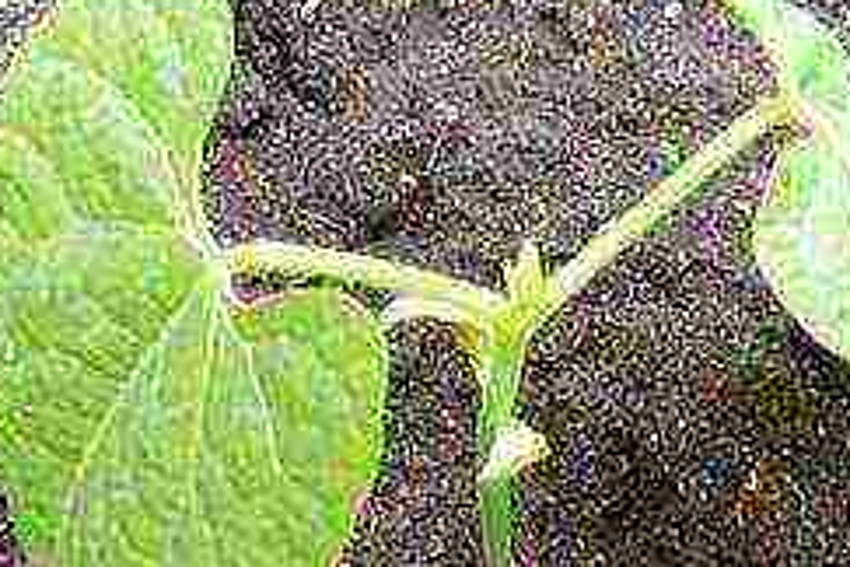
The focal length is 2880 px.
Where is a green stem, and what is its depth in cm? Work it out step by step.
Position in the image: (362, 274)
Edges: (229, 250), (501, 299)
Apparent span = √((501 - 229)² + (299 - 250)²) = 276 px
True span ≈ 3.1 cm
Depth = focal length · true span / apparent span = 2880 · 3.1 / 276 = 32.3 cm
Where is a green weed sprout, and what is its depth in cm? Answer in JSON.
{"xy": [288, 386], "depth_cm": 29.9}
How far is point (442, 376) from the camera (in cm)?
38.8
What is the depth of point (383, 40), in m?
0.42
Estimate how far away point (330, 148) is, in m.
0.41
